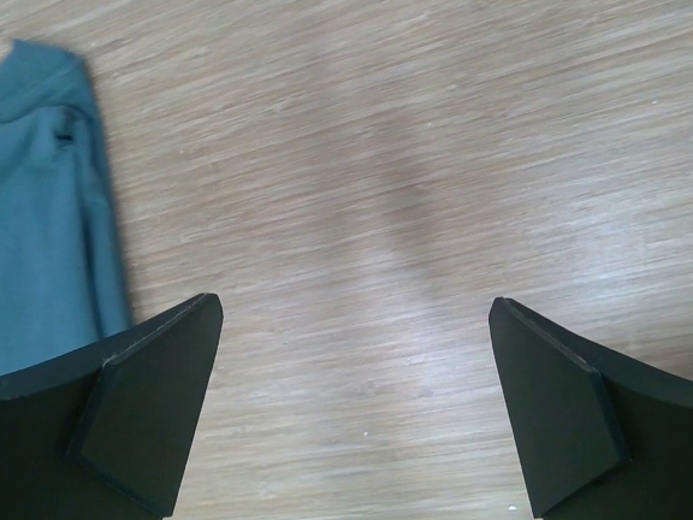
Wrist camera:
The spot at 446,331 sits 11.1 inches from the camera.
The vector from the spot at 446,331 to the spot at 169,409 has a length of 7.7 inches.
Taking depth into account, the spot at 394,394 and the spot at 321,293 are 3.1 inches apart.
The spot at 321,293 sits 11.6 inches from the camera.
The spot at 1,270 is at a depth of 12.3 inches.
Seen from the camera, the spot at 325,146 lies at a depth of 11.0 inches.
